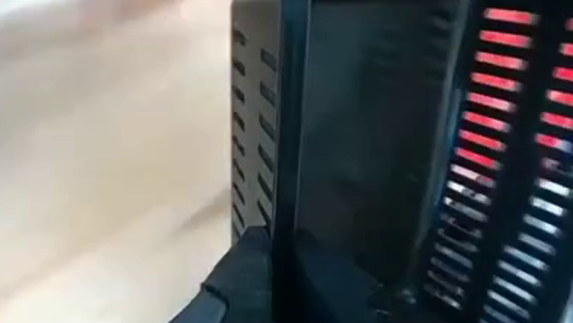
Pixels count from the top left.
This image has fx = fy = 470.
Work out how far the point at 15,29 is from the camera's viewpoint. In millimetres, please.
161
Work out how far the point at 105,229 is from the camera's viewpoint. In millimetres, please.
202
Work out how far the point at 419,162 is from the camera's viewpoint. In millimetres, please.
188
Work out how far the point at 16,106 is from the camera's viewpoint. In millimetres, please.
166
Work out how far the point at 48,287 is from the camera's viewpoint. In millimetres, please.
190
Work out how far the point at 181,285 is from the camera's viewpoint. In millimetres, please.
237
What's the distance from my viewpoint to the point at 508,265 in millimetres?
172
What's the 3D distance the point at 508,265 to the point at 181,285 in millimetres?
149
